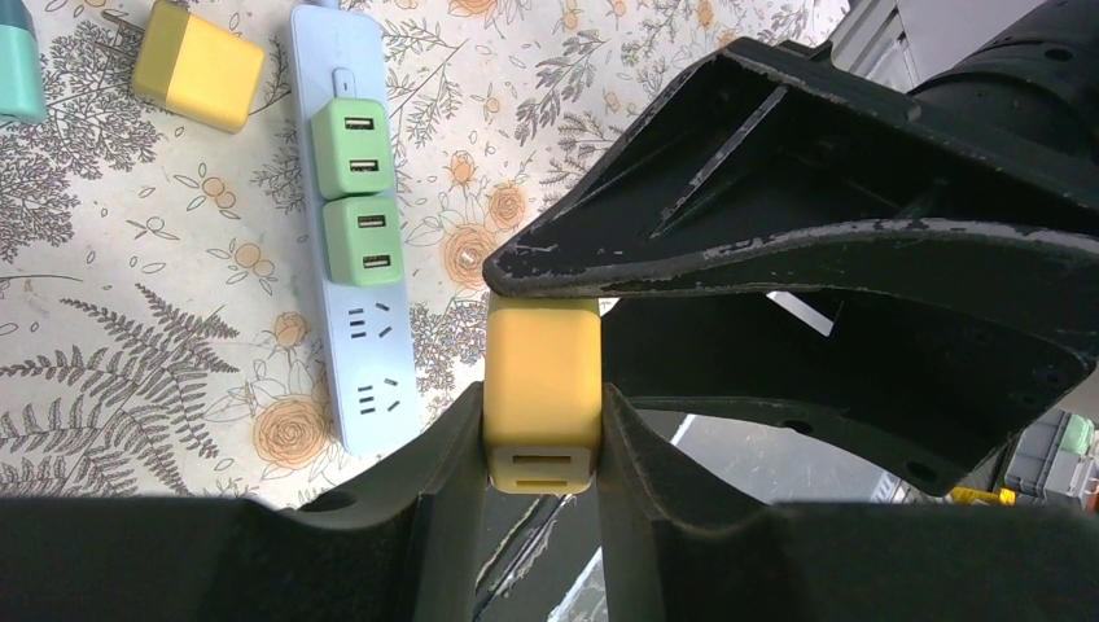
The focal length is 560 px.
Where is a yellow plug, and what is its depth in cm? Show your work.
Location: (543, 349)
Opposite edges: (539, 494), (546, 300)
Size in the image = sqrt((546 - 539)^2 + (494 - 300)^2) = 194 px
Real size ≈ 4.6 cm
Distance = focal length * real size / size in the image = 560 * 4.6 / 194 = 13.3 cm
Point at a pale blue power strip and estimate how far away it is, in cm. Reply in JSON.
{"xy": [333, 35], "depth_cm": 27.5}
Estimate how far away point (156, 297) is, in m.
0.267
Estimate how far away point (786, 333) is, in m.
0.160
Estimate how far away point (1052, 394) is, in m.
0.122
